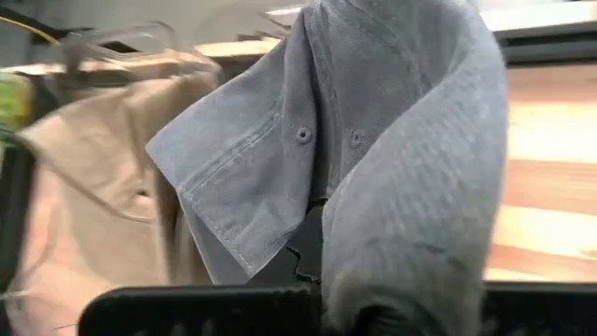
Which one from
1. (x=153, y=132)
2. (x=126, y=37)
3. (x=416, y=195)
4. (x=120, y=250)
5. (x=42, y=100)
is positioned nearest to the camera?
(x=416, y=195)

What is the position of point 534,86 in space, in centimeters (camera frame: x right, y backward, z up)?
(15.8, -20.7, 5.7)

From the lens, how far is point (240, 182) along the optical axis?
13.6cm

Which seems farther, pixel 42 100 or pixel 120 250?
pixel 42 100

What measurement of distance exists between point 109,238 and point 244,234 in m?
0.24

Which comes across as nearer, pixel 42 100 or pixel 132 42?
pixel 132 42

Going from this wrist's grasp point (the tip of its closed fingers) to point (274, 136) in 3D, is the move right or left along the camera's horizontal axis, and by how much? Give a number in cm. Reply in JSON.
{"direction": "left", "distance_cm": 2.4}

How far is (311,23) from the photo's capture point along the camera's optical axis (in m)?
0.13

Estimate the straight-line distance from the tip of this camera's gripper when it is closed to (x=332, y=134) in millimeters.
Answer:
42

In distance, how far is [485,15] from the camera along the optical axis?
215mm

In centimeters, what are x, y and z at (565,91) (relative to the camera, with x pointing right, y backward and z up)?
(17.3, -19.9, 5.1)

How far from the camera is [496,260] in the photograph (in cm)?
20.6

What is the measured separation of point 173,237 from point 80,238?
14.4 cm

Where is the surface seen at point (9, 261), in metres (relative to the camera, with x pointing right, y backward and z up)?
(-0.446, -0.456, -0.141)

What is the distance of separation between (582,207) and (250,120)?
0.695 ft

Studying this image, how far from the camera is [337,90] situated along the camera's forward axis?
0.429 ft

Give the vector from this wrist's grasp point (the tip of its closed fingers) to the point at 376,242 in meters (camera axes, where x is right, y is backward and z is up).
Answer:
(0.004, 0.050, 0.004)

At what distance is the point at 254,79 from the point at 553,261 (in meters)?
0.22

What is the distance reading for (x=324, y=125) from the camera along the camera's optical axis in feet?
0.45

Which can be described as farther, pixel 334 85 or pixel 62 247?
pixel 62 247

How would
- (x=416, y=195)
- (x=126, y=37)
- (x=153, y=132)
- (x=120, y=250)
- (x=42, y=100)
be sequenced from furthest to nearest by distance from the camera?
(x=42, y=100) > (x=120, y=250) > (x=126, y=37) > (x=153, y=132) > (x=416, y=195)

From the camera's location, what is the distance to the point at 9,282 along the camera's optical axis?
0.45 metres

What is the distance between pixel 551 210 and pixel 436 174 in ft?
0.62

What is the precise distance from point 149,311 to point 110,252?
0.32 metres

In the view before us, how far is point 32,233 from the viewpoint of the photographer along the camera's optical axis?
1.505ft

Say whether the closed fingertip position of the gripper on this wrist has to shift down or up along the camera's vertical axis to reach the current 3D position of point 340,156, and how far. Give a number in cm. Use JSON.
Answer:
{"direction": "up", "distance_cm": 2.4}

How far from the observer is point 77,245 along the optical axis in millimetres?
292
